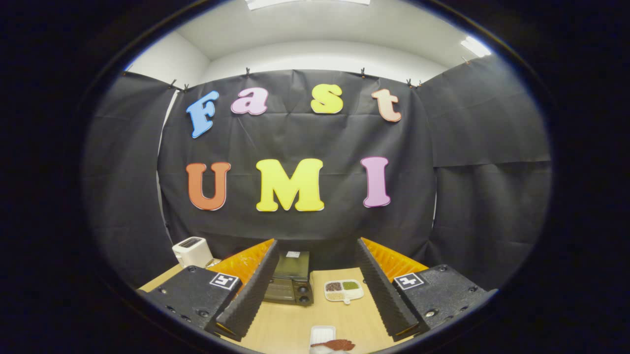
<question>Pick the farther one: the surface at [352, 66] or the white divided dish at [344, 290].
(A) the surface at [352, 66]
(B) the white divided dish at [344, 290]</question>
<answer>(A) the surface at [352, 66]</answer>
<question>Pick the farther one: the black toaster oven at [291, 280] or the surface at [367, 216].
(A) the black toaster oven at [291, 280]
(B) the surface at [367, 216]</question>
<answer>(B) the surface at [367, 216]</answer>
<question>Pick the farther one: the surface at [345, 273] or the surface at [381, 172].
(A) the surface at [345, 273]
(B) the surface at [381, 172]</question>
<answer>(B) the surface at [381, 172]</answer>
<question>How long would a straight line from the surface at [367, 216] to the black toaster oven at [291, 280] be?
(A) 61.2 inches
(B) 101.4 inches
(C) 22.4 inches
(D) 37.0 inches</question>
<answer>(C) 22.4 inches</answer>
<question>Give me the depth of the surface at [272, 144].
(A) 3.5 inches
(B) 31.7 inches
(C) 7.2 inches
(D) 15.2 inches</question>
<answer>(B) 31.7 inches</answer>
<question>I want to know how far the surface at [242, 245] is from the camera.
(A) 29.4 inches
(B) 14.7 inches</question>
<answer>(A) 29.4 inches</answer>
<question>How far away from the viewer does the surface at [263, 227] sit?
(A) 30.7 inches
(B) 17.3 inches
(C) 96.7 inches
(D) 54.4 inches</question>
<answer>(A) 30.7 inches</answer>
